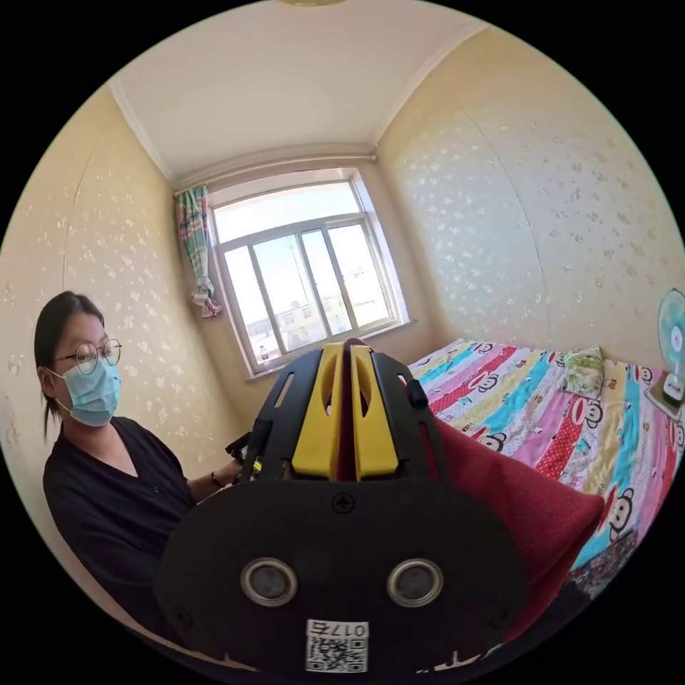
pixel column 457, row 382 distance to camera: 120cm.
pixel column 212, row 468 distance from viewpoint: 115cm.
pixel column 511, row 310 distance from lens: 120cm.
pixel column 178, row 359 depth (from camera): 120cm.
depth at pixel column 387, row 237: 200cm.
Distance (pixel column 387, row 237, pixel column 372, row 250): 25cm.
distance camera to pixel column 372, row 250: 219cm.
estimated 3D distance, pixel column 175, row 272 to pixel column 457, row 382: 247cm.
